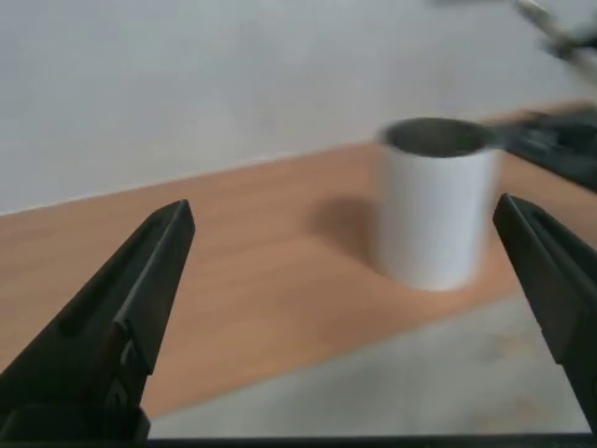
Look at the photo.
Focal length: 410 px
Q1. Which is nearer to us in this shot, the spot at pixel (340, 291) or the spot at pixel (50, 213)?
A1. The spot at pixel (340, 291) is closer.

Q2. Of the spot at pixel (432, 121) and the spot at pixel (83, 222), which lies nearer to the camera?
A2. The spot at pixel (432, 121), by the look of it.

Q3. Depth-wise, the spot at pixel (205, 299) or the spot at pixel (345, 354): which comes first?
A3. Should be the spot at pixel (345, 354).

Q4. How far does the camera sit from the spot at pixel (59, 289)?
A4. It's 58.4 cm away.

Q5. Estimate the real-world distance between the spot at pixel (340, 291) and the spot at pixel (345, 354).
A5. Estimated: 9.9 cm.

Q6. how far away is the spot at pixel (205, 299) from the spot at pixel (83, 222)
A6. That's roughly 35.6 cm.

